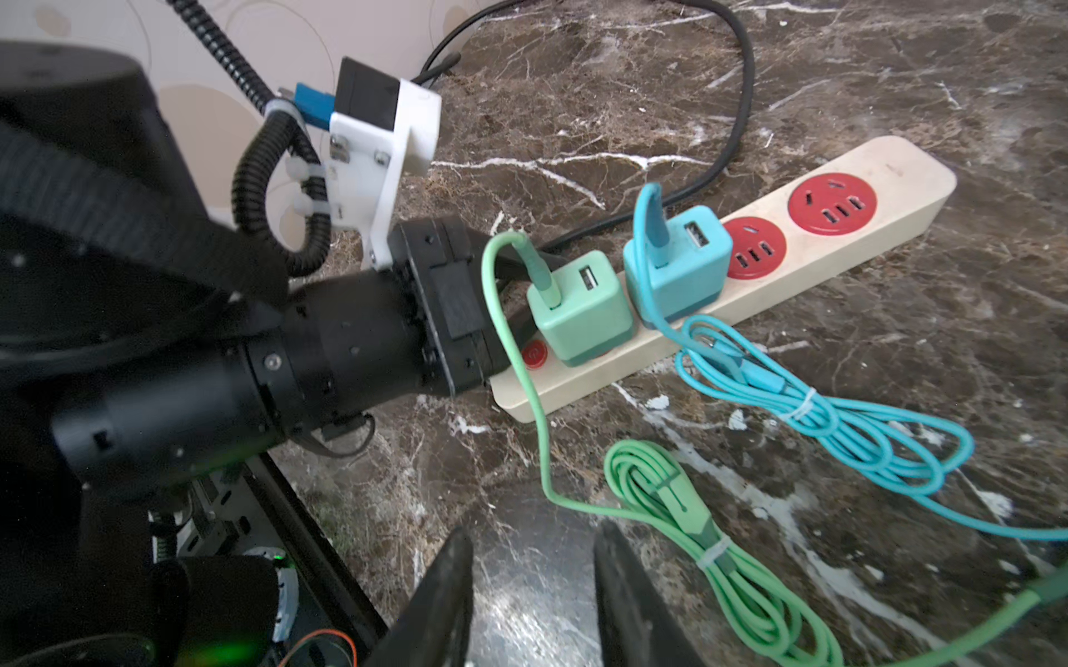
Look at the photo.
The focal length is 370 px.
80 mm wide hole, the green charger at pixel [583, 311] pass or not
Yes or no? yes
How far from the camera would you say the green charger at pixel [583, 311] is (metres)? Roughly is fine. 0.17 m
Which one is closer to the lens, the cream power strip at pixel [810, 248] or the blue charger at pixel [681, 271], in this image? the blue charger
